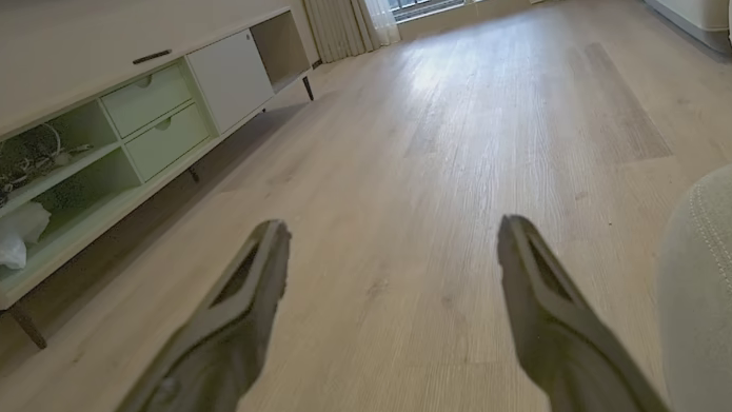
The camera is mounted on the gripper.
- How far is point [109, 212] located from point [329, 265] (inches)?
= 27.7
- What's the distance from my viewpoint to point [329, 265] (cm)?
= 121.4
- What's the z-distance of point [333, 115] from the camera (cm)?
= 231.8
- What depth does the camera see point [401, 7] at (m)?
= 3.591
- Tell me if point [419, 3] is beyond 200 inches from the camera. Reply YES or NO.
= NO
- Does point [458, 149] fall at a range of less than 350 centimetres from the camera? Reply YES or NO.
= YES
